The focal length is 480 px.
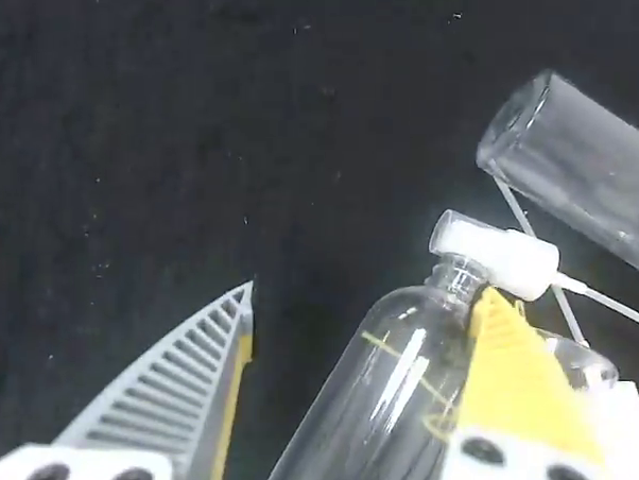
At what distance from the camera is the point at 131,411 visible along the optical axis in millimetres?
88

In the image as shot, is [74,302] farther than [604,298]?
No

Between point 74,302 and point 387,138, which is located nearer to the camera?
point 74,302

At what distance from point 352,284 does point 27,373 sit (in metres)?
0.113

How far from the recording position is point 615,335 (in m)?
0.192

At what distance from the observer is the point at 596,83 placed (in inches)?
8.59

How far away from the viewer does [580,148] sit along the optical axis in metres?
0.164

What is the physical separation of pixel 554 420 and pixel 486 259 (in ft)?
0.226

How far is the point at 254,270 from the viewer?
0.176 meters

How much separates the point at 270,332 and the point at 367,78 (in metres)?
0.111

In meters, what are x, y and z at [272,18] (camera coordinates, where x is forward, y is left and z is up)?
(0.199, 0.020, 0.092)

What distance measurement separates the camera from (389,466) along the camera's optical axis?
0.386 feet

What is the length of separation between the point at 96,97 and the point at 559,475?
183 mm

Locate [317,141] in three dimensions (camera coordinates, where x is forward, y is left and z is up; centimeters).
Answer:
(19.1, 0.1, 3.9)

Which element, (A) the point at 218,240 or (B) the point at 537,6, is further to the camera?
(B) the point at 537,6

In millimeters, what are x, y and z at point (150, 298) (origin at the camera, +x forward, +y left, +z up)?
(168, 59, -20)

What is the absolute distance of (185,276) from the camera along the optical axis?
0.171 m

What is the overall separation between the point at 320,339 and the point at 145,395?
88 millimetres

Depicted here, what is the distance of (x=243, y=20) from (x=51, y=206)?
10.4cm

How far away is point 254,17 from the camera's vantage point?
0.198 meters

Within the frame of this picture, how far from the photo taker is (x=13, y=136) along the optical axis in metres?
0.172
